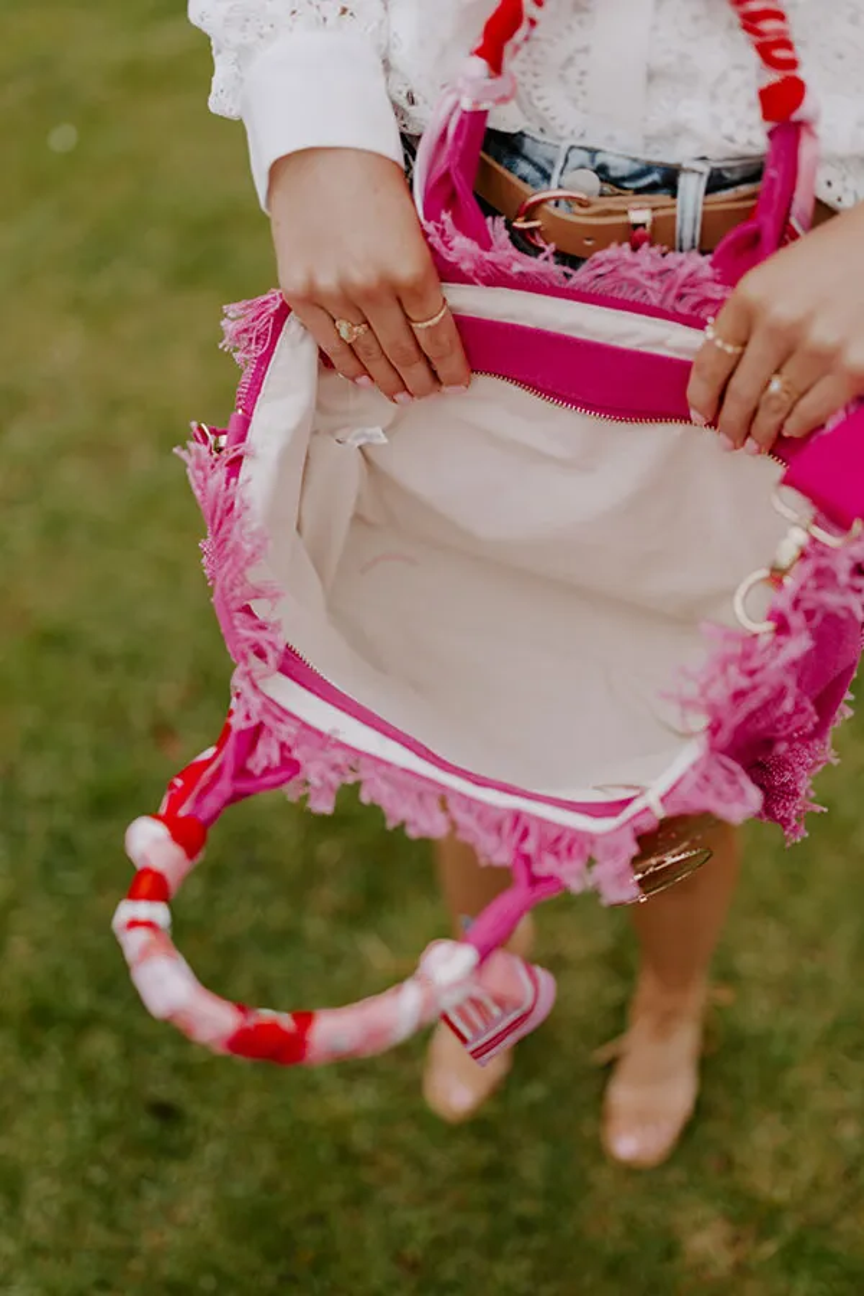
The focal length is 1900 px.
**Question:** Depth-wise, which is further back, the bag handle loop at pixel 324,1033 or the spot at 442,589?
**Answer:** the spot at 442,589

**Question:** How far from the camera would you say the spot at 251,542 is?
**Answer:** 111.1 centimetres

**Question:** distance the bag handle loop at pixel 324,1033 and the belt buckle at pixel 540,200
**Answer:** 51.0 centimetres

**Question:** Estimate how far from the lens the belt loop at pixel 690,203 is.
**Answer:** 113.5 centimetres

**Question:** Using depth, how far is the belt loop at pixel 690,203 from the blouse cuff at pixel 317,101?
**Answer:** 22.9 centimetres

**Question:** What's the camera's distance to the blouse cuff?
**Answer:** 112.2 centimetres

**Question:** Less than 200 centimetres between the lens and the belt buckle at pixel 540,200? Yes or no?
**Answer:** yes

